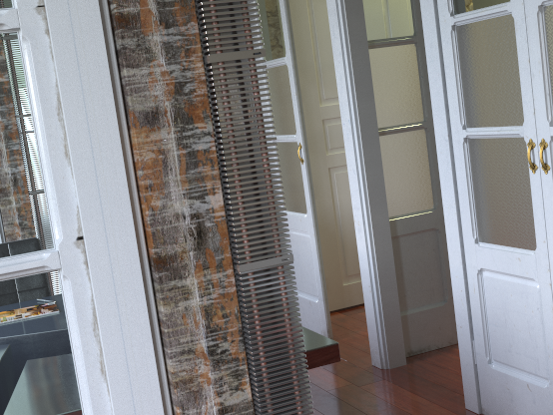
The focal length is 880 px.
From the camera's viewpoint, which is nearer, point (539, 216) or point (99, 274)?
point (99, 274)

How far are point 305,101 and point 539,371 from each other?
2.68 m

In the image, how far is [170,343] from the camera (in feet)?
5.45

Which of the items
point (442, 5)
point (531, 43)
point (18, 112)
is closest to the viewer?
point (18, 112)

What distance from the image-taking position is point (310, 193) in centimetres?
487

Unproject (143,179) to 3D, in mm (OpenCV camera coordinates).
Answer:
(-245, -52, 1622)

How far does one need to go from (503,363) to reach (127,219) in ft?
7.40

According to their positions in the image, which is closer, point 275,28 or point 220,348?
point 220,348

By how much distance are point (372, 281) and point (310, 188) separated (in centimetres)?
77

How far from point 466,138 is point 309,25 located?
228cm

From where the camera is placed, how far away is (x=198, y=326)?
1679 mm

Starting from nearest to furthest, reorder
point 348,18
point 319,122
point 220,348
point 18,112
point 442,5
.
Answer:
1. point 18,112
2. point 220,348
3. point 442,5
4. point 348,18
5. point 319,122

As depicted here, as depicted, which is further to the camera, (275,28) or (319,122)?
(319,122)

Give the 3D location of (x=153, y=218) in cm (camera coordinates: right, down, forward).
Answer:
(-23, 2, 163)

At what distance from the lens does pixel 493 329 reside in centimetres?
348

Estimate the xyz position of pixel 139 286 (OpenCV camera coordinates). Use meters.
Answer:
(-0.26, 0.15, 1.64)

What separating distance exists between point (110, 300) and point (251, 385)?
1.09 feet

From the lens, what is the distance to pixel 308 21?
546cm

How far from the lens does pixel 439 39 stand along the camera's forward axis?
11.4 feet

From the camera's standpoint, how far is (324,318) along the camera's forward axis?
4961mm

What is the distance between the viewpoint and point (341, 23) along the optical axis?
165 inches

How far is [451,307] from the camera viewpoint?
462 cm

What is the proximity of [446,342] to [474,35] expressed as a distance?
6.25 feet
